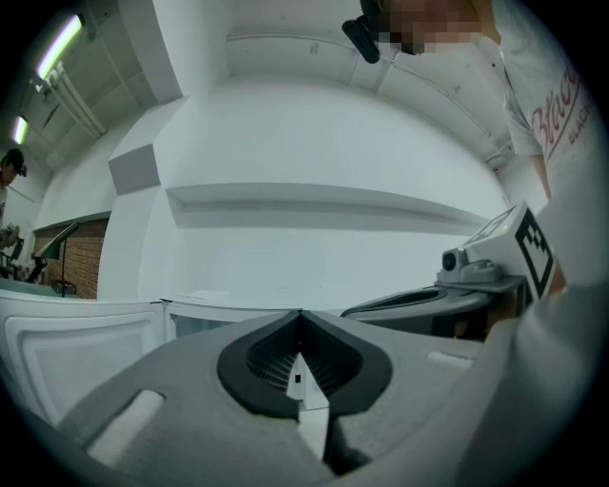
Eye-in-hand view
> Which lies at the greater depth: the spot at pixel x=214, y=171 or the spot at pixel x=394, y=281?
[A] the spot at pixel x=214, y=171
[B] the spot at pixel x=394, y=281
B
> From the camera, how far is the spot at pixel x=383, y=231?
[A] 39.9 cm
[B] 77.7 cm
B
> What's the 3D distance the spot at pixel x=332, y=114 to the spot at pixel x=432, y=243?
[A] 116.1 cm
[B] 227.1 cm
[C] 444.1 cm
A
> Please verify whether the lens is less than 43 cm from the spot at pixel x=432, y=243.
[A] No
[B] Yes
A
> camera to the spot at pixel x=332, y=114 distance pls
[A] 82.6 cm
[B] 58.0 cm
A
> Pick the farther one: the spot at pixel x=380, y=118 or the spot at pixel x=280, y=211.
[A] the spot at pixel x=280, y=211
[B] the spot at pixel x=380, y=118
B
